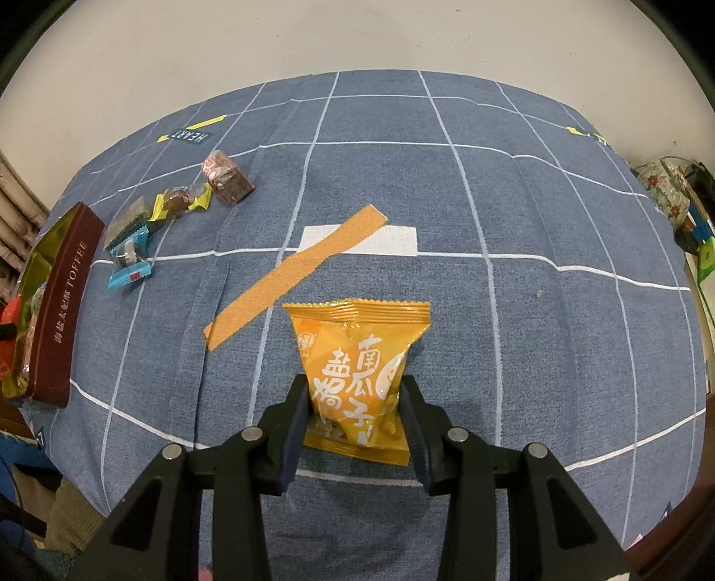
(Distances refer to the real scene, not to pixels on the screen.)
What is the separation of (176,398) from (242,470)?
0.107 meters

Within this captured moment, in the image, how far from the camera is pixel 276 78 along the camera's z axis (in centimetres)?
32.5

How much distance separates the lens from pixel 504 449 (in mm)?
69

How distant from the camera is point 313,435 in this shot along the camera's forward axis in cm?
11.6

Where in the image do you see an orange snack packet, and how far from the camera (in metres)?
(358, 371), 0.109 metres

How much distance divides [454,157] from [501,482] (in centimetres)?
22.7

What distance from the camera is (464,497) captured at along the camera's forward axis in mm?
50

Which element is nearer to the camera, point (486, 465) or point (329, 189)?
point (486, 465)

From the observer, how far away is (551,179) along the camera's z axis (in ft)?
0.590

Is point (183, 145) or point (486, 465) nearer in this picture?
point (486, 465)

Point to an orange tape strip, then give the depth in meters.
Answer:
[294,277], 0.159 meters

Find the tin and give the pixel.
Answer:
[62, 304]

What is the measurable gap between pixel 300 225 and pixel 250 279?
0.049 metres

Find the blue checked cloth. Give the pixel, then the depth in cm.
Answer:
[536,200], 16.9 cm

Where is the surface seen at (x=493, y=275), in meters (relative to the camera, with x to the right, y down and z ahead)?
(0.082, -0.020, 0.145)

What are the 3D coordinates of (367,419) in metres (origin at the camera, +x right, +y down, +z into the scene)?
(0.006, 0.043, 0.101)

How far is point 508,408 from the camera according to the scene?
0.115 meters

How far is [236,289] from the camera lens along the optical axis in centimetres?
16.0

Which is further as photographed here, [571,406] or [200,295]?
[200,295]

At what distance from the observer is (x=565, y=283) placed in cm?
13.8

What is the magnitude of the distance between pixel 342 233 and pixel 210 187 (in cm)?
14.2
